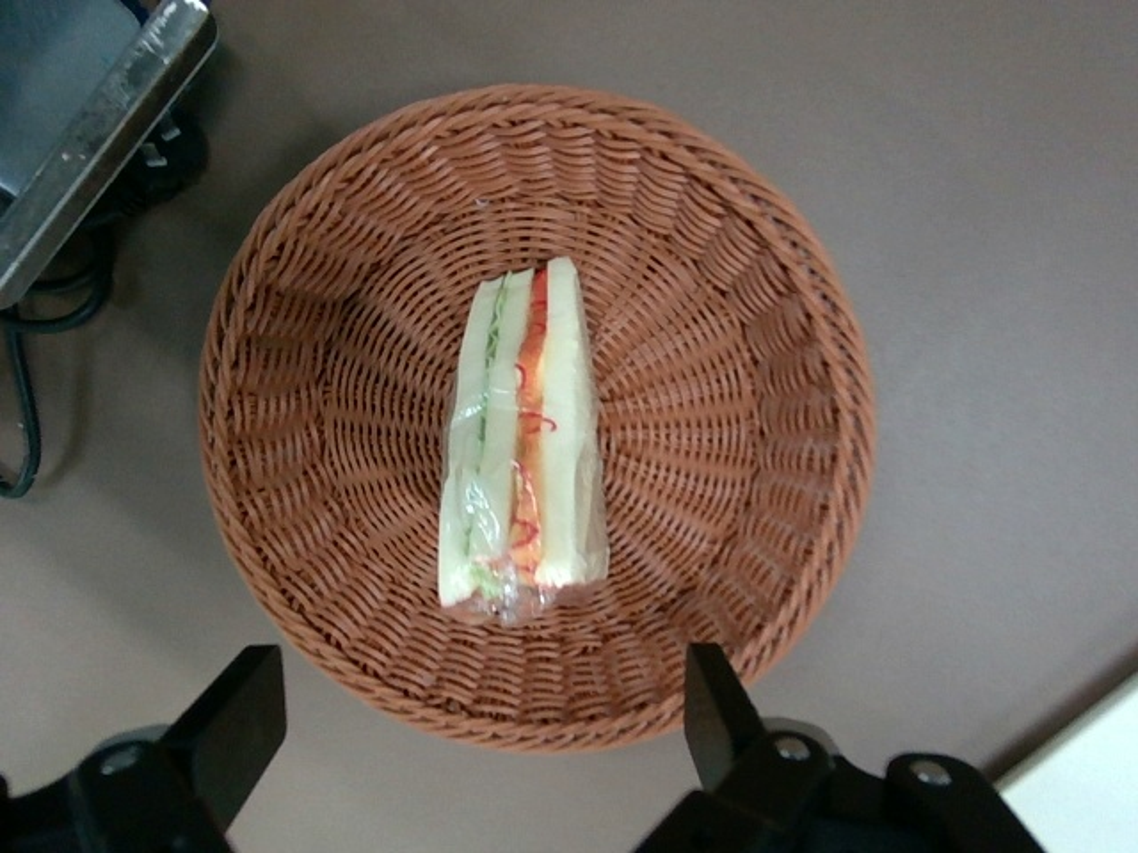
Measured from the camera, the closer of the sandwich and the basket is the sandwich.
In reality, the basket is 0.290 metres wide.
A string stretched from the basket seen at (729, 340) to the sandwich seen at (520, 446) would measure 0.125 metres.
